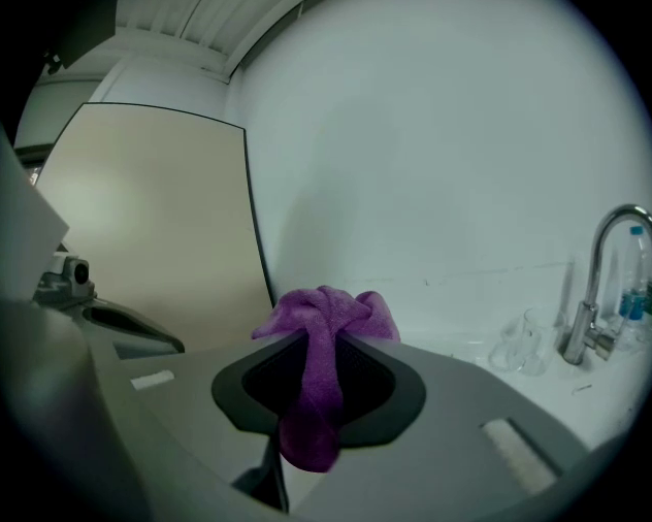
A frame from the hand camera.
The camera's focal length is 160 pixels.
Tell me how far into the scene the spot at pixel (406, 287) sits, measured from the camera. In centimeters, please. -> Close to 30.7 centimeters.
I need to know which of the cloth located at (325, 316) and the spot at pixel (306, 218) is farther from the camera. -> The spot at pixel (306, 218) is further.
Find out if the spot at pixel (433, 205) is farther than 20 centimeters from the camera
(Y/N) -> Y
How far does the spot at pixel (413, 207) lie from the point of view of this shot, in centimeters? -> Roughly 28.1 centimeters.
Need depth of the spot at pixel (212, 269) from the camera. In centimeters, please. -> Around 45.2 centimeters.
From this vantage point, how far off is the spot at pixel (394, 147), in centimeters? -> Depth: 27.8 centimeters.
